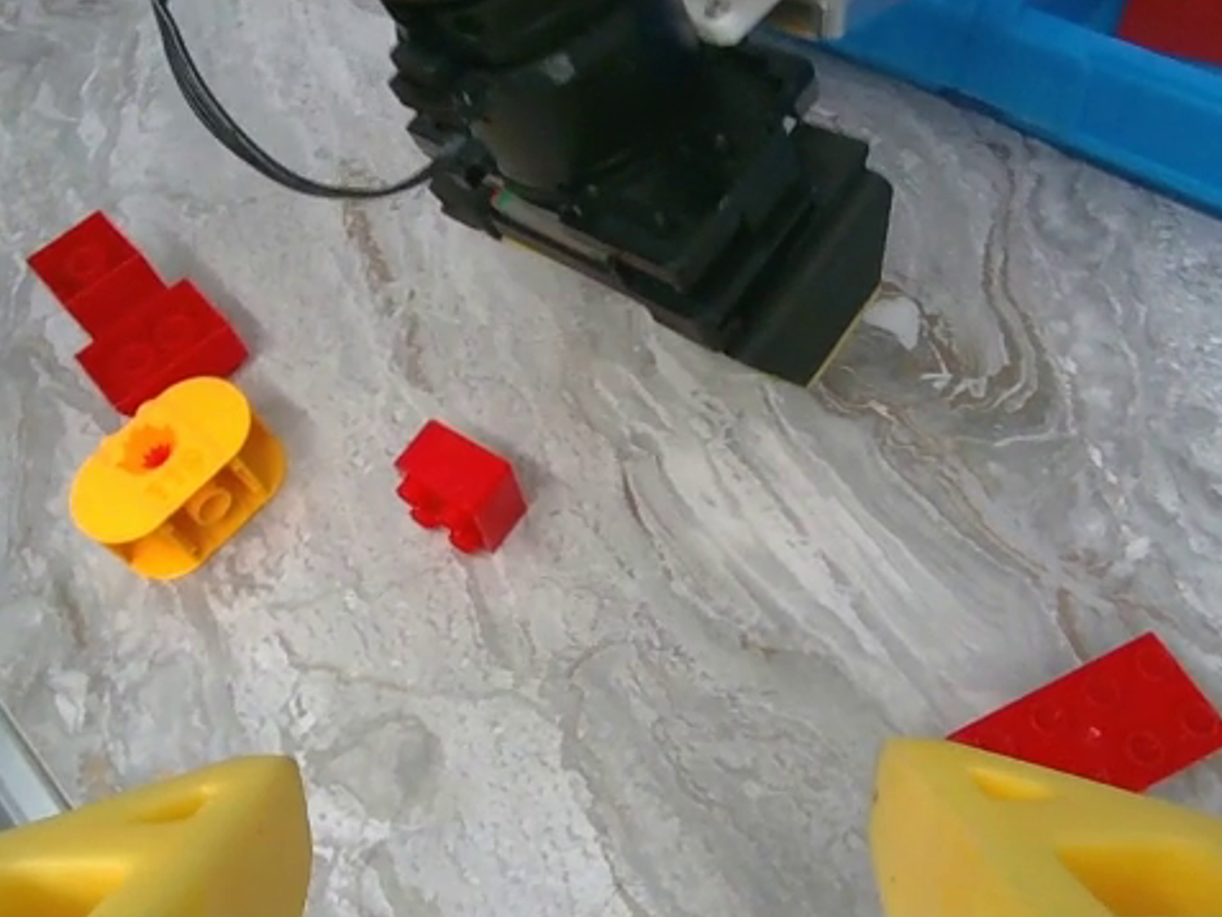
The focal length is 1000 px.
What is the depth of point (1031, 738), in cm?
25.3
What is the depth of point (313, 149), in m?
0.420
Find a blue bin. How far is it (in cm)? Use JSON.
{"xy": [1010, 32], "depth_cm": 33.1}
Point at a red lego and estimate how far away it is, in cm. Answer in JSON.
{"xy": [457, 485], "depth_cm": 29.5}
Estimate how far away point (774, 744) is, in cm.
27.7
